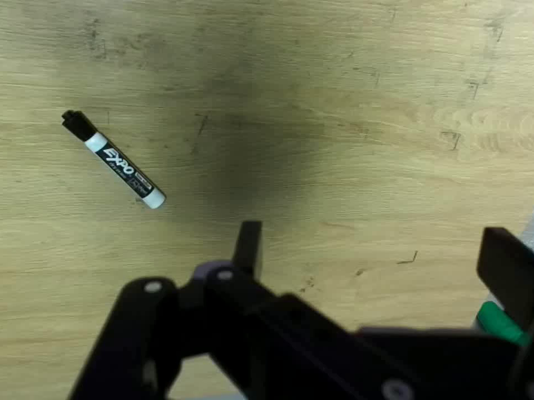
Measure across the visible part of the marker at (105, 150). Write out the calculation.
Actual size ≈ 12.5 cm
Edges: (65, 112), (162, 204)
Apparent size = √((162 - 65)² + (204 - 112)²) = 134 px
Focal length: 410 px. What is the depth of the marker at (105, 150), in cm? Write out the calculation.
Depth = focal length · actual size / apparent size = 410 · 12.5 / 134 = 38.2 cm
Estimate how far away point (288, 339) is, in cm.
8.4
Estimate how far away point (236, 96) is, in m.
0.401
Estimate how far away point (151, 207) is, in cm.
43.2
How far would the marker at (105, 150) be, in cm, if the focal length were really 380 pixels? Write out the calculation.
Depth = focal length · actual size / apparent size = 380 · 12.5 / 134 = 35.4 cm
